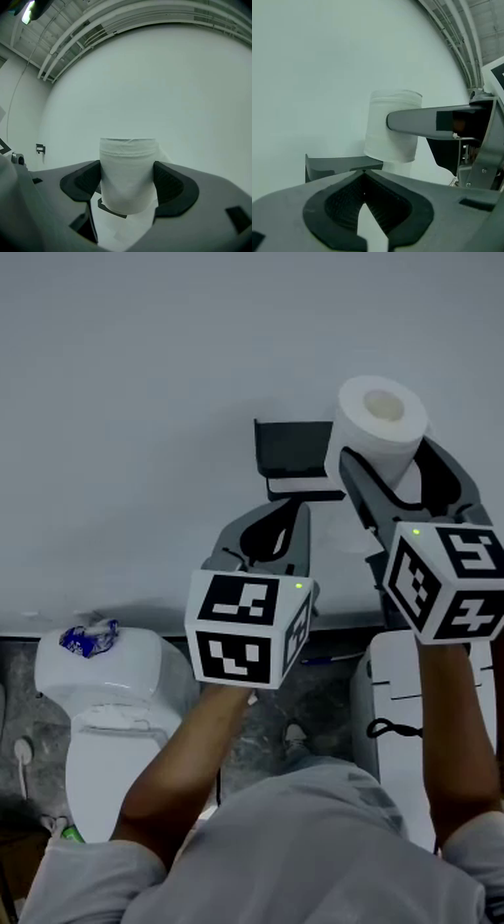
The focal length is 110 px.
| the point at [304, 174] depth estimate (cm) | 18.7 |
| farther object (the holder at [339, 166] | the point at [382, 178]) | holder at [339, 166] |
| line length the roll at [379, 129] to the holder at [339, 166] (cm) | 9.4 |
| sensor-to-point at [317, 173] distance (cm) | 13.1 |
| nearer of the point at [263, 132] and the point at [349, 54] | point at [263, 132] |
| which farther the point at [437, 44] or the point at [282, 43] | point at [437, 44] |
